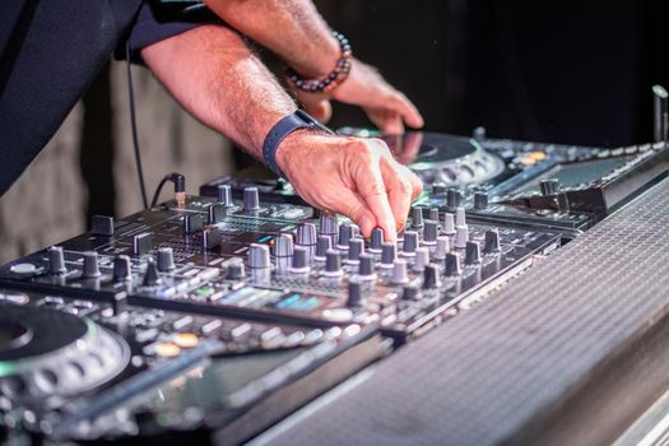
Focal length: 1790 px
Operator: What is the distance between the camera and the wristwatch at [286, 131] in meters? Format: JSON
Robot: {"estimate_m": 1.83}
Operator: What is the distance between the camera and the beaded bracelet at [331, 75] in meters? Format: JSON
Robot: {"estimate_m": 2.17}
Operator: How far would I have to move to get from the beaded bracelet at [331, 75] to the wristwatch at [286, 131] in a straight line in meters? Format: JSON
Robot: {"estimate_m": 0.35}
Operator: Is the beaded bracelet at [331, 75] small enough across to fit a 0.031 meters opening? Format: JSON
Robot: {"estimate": false}
